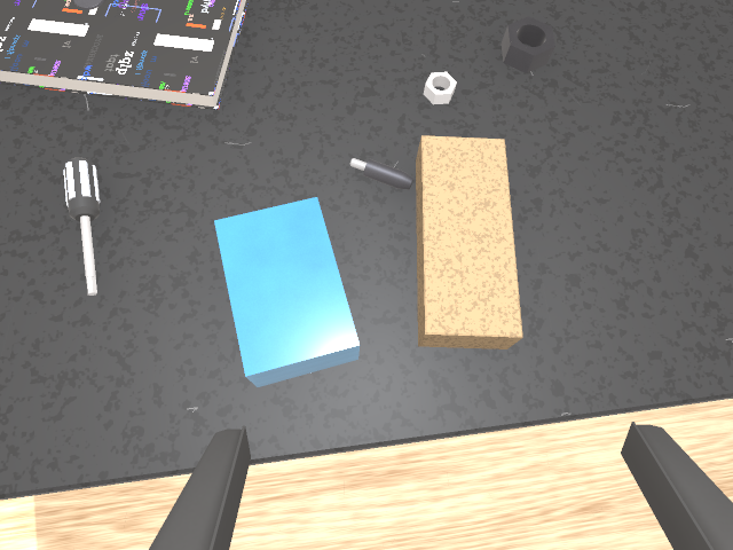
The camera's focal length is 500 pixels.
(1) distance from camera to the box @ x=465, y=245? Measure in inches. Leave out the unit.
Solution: 10.9
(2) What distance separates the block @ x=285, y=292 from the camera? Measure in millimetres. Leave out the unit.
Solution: 257
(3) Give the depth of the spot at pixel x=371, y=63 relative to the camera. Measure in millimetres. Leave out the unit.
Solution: 360
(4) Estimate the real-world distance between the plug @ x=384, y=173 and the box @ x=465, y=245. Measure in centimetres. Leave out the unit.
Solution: 7.5
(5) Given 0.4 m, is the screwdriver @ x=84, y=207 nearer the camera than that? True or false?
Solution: true
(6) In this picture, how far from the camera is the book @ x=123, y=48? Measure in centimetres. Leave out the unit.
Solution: 33.8
